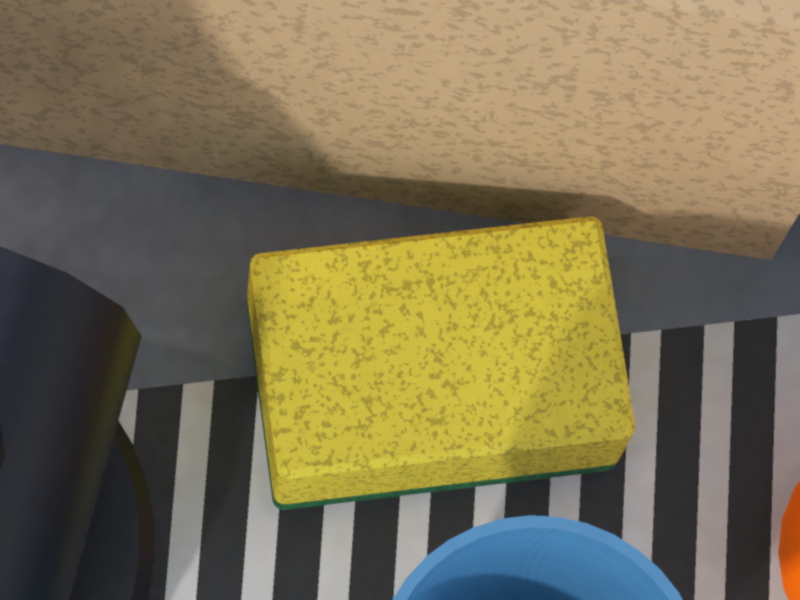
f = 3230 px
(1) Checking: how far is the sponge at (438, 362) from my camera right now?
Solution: About 0.863 m
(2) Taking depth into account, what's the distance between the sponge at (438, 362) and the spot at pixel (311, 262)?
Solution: About 0.044 m
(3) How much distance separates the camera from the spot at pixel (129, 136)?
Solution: About 0.893 m
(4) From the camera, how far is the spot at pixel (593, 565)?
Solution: About 0.806 m
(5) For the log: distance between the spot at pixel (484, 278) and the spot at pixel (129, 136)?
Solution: About 0.108 m
